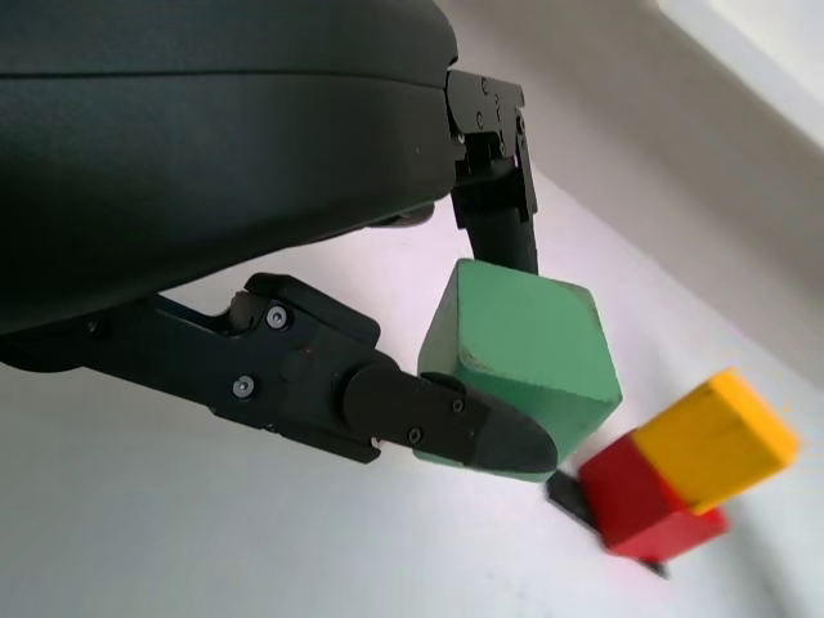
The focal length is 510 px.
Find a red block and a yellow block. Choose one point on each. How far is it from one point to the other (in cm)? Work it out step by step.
Red block: at (645, 522), depth ~ 24.7 cm
Yellow block: at (719, 440), depth ~ 22.9 cm
Offset in the image plane ~ 5.1 cm
Depth offset = 24.7 - 22.9 = 1.8 cm
Distance = sqrt(offset in the image plane**2 + depth offset**2) = sqrt(5.1**2 + 1.8**2) = 5.4 cm
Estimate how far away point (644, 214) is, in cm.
59.1
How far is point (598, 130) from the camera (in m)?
0.545
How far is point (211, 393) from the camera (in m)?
0.078
